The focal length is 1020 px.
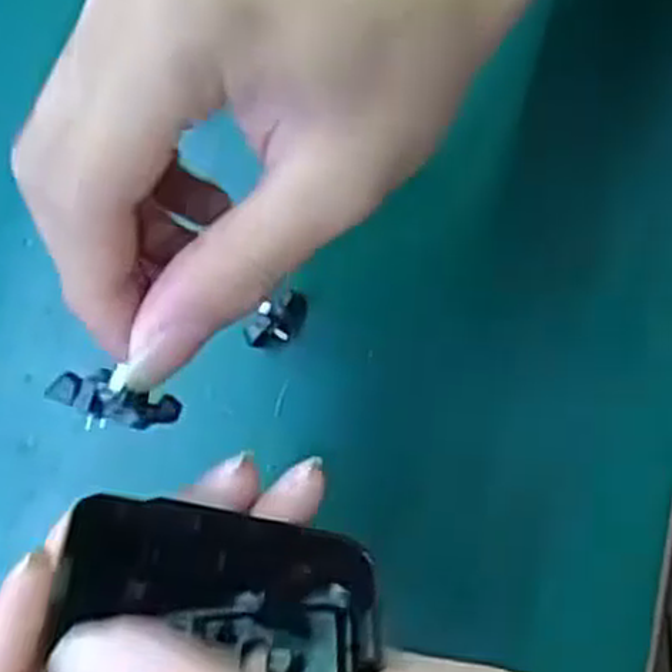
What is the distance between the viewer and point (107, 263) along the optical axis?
221 mm

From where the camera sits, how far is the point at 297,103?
0.705 feet

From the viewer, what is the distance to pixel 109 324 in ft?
0.76

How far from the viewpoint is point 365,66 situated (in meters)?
0.21

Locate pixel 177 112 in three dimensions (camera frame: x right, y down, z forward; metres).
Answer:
(-0.032, -0.046, 0.208)

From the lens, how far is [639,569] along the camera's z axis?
1.288 feet

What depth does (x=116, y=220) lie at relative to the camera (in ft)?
0.71

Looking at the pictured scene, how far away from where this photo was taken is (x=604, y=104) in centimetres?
34.5

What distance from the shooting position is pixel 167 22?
201 millimetres

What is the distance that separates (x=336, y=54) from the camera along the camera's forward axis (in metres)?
0.21
